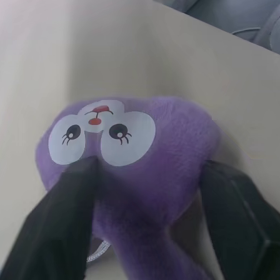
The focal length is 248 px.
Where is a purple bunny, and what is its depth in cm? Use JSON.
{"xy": [132, 180], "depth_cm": 9.7}
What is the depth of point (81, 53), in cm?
25.6
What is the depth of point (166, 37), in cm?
20.6
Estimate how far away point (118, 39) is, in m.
0.237
